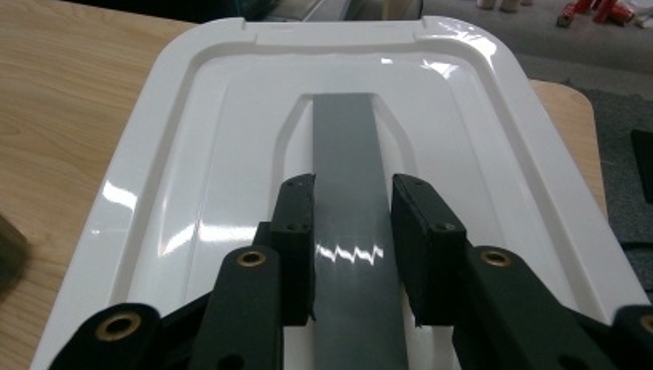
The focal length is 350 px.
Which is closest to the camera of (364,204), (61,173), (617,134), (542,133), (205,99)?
(364,204)

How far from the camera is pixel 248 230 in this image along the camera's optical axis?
13.5 centimetres

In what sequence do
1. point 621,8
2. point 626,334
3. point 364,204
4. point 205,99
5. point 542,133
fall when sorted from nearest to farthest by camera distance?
point 626,334
point 364,204
point 542,133
point 205,99
point 621,8

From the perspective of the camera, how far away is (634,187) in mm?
1000

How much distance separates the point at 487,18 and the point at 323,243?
1.867m

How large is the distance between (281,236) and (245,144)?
0.347 ft

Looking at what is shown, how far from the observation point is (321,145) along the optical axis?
0.146m

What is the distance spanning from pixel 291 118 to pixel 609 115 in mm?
1424

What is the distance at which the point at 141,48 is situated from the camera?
33.0cm

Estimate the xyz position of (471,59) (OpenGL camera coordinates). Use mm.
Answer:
(86, 74, -204)

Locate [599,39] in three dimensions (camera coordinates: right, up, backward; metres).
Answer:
(1.168, 0.625, -1.478)

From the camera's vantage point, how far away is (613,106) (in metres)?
1.215

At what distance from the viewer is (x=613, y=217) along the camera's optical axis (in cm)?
94.1

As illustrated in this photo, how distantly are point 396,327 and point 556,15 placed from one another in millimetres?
2039

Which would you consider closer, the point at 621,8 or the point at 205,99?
the point at 205,99

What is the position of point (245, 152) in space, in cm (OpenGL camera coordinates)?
(-3.9, 1.6, -16.8)

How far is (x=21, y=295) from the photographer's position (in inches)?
7.07

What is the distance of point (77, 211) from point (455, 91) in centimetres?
23.7

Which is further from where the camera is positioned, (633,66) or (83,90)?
(633,66)

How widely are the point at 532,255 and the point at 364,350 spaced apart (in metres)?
0.082

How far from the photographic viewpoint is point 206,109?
0.609 ft

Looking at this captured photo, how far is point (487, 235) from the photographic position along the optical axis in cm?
13.5

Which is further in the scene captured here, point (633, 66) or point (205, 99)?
point (633, 66)
